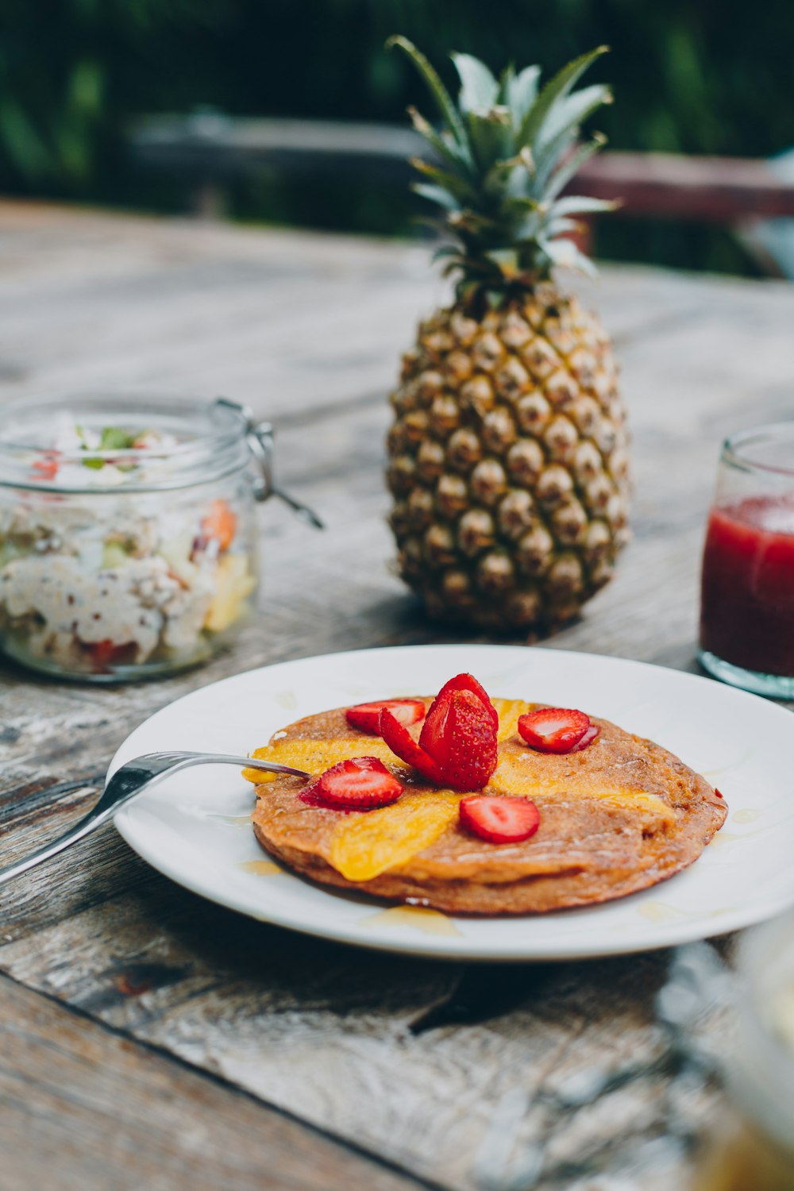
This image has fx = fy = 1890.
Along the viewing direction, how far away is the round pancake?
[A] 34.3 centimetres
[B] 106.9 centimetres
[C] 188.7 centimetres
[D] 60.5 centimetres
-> D
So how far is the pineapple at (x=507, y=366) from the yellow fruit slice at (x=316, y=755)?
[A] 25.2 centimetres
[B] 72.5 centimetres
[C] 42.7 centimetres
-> A
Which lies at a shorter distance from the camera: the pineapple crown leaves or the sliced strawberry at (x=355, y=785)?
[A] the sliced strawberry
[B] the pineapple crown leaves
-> A
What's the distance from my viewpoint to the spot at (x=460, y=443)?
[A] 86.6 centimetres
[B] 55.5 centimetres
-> A
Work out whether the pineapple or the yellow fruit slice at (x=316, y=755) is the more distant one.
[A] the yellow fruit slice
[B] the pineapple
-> B
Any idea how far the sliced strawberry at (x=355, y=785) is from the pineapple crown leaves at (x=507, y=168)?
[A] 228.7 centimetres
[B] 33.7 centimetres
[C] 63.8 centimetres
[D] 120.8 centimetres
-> B
